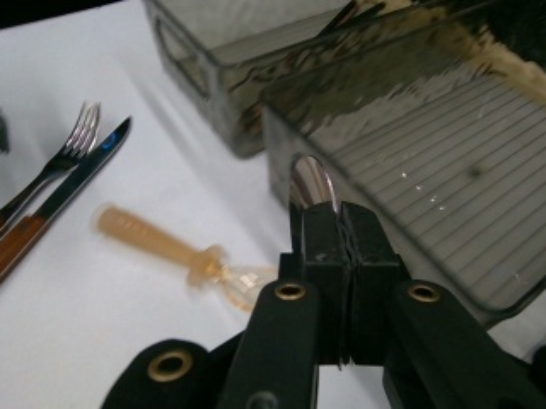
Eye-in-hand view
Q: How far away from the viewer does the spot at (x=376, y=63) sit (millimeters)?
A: 236
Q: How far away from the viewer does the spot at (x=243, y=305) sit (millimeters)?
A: 204
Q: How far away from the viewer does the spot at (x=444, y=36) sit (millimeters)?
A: 256
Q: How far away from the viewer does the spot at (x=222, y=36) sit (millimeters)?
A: 363
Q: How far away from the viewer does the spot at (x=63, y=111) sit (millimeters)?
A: 318
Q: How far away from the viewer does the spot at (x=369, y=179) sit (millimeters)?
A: 255
